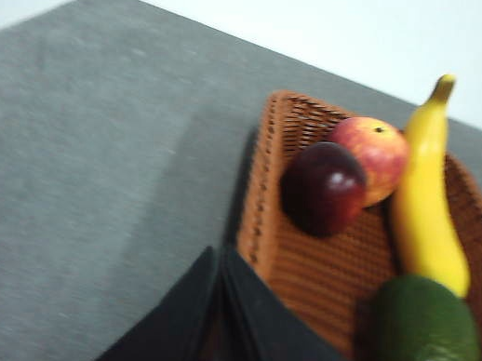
the avocado located at (422, 328) relative to gripper (inches)	right by 4, down by 3, forward by 3
the dark red-purple fruit located at (326, 186) distance from fingertips (inches)	7
fingertip distance (the banana located at (426, 202)) (inches)	10
the red-yellow apple located at (373, 151) offset from gripper (L/R) (inches)	right by 5
the red-yellow apple located at (373, 151) along-axis offset from fingertips (inches)	8
